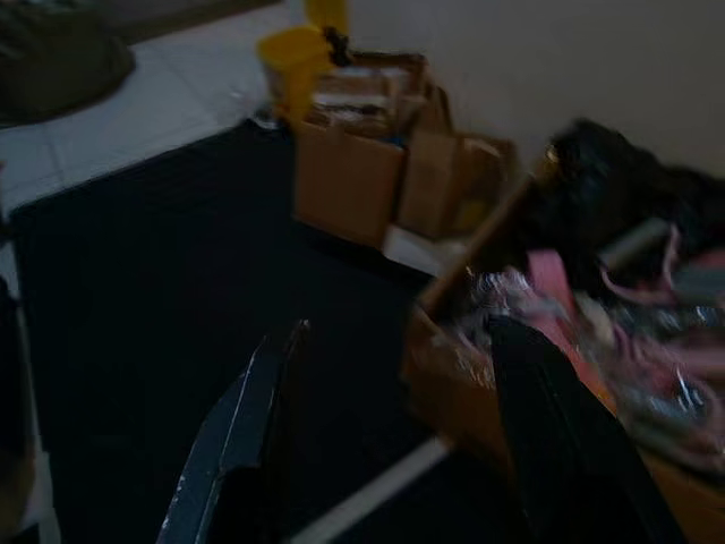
| the point at column 680, row 228 camera range | 62.8 cm. |
| the point at column 425, row 331 depth | 59.7 cm. |
| viewer distance to the point at column 401, row 59 | 100.4 cm. |
| greater camera distance (the point at column 497, row 382, the point at column 374, row 109) | The point at column 374, row 109. |
| camera depth of the point at column 708, row 200 | 65.6 cm. |
